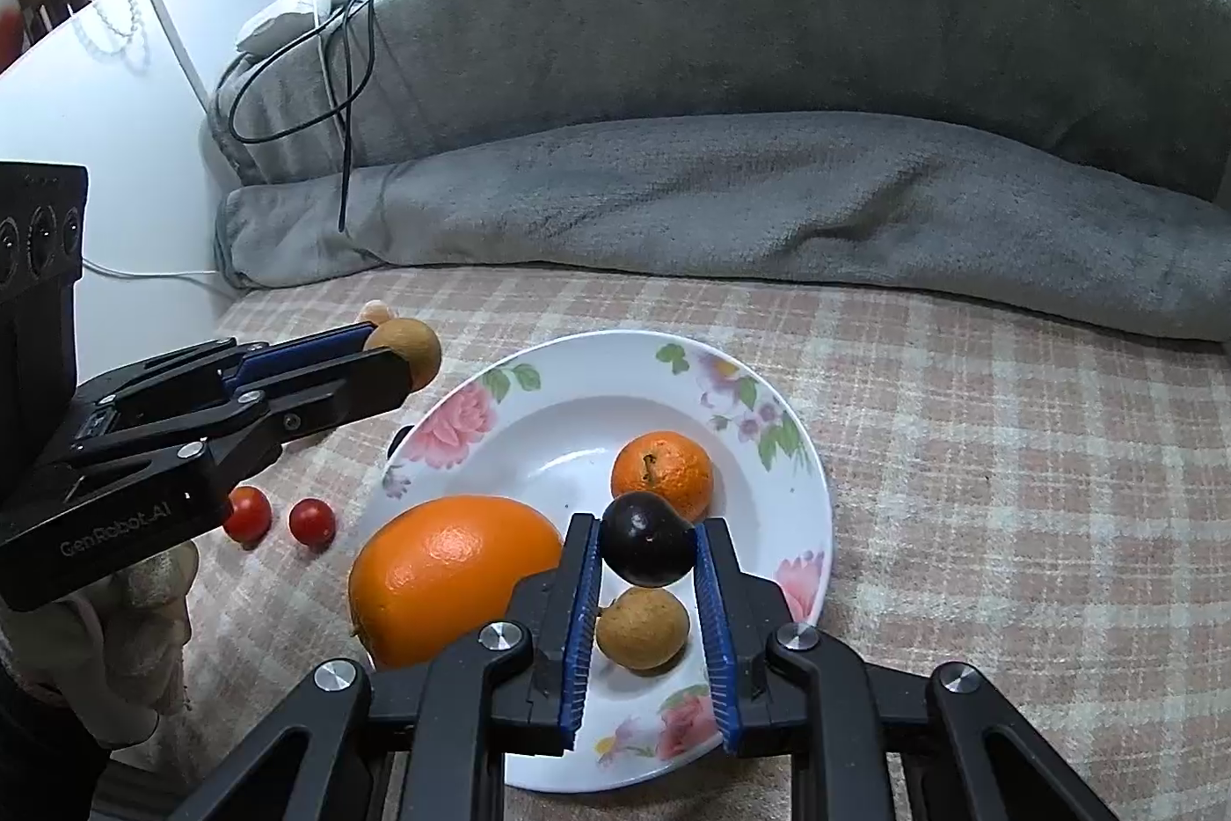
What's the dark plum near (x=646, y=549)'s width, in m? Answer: From the image, the width of the dark plum near (x=646, y=549) is estimated at 0.023 m.
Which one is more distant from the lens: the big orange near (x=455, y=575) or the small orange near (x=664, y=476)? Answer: Of the big orange near (x=455, y=575) and the small orange near (x=664, y=476), the one with the larger depth is the small orange.
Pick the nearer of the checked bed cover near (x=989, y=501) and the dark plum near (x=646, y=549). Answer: Between the dark plum near (x=646, y=549) and the checked bed cover near (x=989, y=501), the nearer to the camera turns out to be the dark plum.
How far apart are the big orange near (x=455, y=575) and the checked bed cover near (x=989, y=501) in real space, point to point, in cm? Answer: The checked bed cover near (x=989, y=501) lies at a distance from the big orange near (x=455, y=575) of about 19.2 cm.
